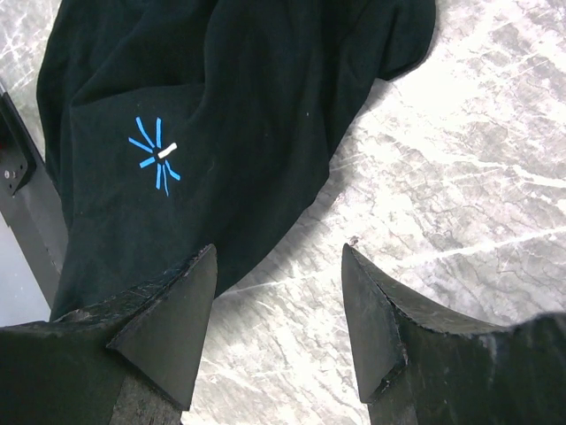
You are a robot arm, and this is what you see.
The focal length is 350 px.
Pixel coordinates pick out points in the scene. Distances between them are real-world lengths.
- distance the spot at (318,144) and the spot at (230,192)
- 64 mm
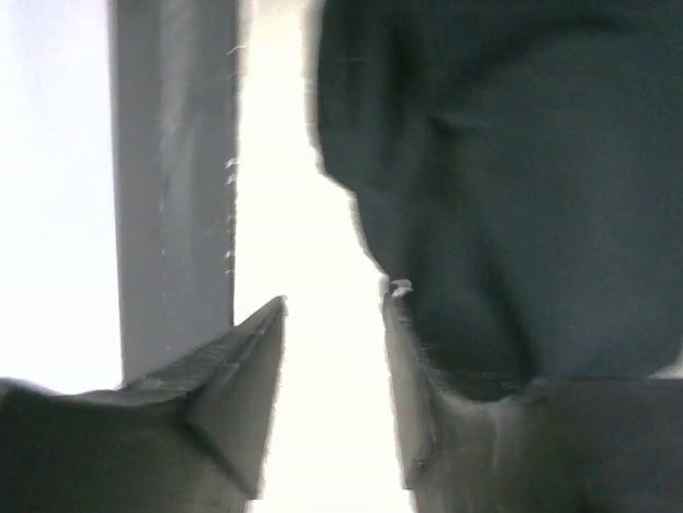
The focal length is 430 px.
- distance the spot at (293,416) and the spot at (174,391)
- 250 mm
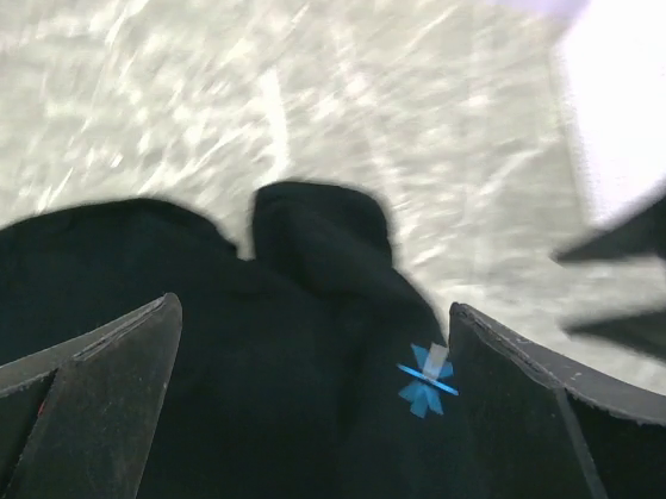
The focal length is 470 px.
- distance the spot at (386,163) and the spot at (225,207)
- 182 mm
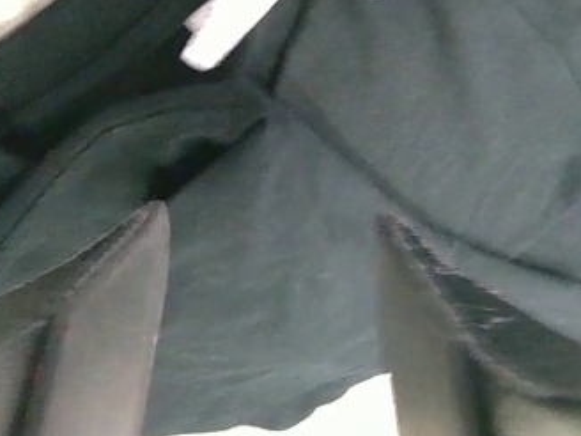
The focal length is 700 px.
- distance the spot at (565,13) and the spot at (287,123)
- 115 mm
